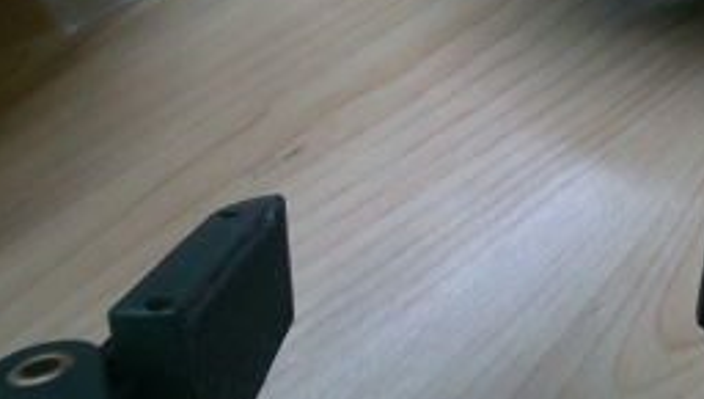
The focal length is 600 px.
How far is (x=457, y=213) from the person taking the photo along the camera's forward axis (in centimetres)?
15.6

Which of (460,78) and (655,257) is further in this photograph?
(460,78)

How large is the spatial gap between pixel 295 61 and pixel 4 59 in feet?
0.363

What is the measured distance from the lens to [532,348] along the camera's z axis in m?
0.131

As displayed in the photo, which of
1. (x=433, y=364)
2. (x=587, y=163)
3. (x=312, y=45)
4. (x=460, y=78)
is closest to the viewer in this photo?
(x=433, y=364)

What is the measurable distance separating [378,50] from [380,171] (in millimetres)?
50

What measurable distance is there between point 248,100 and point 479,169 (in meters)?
0.080

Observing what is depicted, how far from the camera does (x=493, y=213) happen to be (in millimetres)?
154

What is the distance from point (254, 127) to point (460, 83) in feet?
0.214

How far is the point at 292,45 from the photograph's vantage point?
20.9 cm

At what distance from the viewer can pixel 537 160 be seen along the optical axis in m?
0.160

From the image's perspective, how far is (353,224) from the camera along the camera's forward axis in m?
0.162

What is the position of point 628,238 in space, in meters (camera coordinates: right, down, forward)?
(0.069, 0.010, 0.141)

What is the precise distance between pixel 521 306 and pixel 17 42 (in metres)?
0.209

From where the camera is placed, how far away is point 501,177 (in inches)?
6.29

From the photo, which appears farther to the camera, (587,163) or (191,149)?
(191,149)

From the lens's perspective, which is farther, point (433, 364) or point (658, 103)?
point (658, 103)

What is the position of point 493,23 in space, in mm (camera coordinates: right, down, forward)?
(48, -59, 196)

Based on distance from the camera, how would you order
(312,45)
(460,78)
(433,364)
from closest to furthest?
(433,364)
(460,78)
(312,45)

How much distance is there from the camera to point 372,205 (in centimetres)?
16.4

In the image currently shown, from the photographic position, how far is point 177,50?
0.220 meters

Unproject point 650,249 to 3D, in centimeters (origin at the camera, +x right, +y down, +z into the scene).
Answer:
(7.3, 1.2, 13.8)

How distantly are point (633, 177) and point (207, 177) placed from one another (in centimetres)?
12.1
